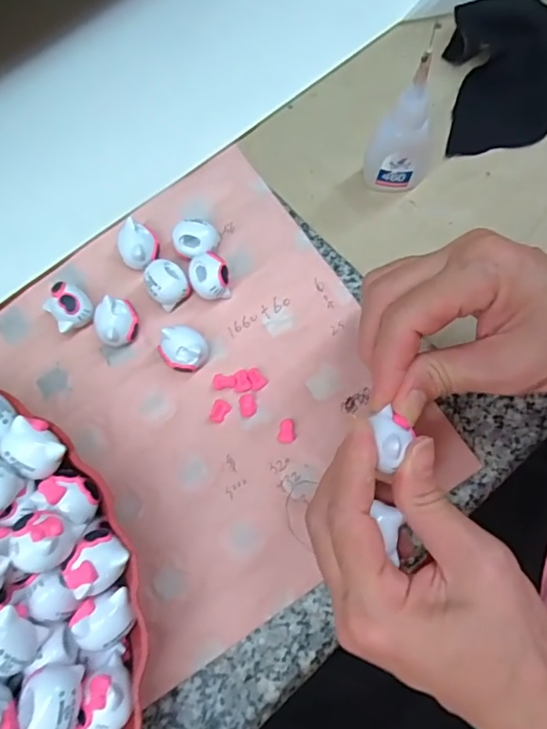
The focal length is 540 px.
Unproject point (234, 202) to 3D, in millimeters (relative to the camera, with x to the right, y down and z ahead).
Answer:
(-24, -99, 331)

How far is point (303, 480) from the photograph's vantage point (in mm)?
282

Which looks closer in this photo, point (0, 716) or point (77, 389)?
point (0, 716)

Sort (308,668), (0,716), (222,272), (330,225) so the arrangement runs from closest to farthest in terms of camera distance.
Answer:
(0,716) → (308,668) → (222,272) → (330,225)

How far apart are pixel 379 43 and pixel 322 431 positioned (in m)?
0.262

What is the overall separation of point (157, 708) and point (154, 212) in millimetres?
262

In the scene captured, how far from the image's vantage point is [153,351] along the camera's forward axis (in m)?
0.304

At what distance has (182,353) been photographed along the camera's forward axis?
28.6 centimetres

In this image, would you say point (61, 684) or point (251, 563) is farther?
point (251, 563)

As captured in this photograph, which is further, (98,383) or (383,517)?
(98,383)

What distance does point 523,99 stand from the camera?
13.27 inches

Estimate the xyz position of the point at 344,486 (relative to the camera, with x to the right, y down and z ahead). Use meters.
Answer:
(0.027, 0.047, 0.208)

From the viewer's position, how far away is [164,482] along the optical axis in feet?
0.928

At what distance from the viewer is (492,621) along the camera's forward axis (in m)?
0.189

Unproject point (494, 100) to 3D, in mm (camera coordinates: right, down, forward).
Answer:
(139, -166, 340)

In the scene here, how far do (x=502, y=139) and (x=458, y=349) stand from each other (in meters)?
0.186

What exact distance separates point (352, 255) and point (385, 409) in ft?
0.410

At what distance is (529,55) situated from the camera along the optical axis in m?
0.331

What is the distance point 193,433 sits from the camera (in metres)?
0.290

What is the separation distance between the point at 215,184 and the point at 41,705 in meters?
0.277

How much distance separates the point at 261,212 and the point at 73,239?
7.28 inches

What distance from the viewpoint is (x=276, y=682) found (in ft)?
0.845

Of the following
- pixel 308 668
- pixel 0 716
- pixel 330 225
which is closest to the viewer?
pixel 0 716
